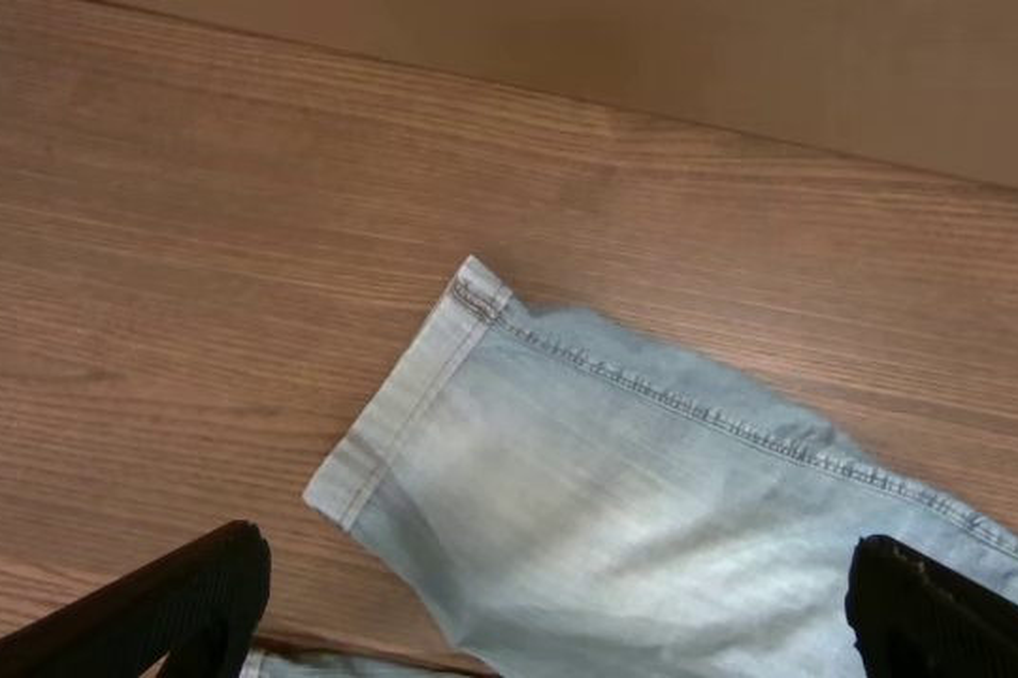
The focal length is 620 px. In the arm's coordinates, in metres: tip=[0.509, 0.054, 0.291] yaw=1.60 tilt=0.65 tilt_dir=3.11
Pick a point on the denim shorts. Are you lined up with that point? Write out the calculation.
Denim shorts: pixel (617, 509)
Where the gripper would land, going straight down: (536, 482)
Error right in the picture ≈ 0.051 m
Error up in the picture ≈ -0.016 m
Picture right, in the arm's axes = (cos(yaw), sin(yaw)) = (cos(1.60), sin(1.60)) = (-0.029, 1.000)
Picture up, in the arm's axes = (-sin(yaw), cos(yaw)) = (-1.000, -0.029)
Move = error right × picture right + error up × picture up = 0.051 × (-0.029, 1.000) + (-0.016) × (-1.000, -0.029) = (0.015, 0.051) m
New position = tip + move = (0.509, 0.054) + (0.015, 0.051) = (0.524, 0.105) m
Distance to move = √(0.015² + 0.051²) = 0.053 m
Lined up (within 0.02 m)? 0.053 ≥ 0.02, so no
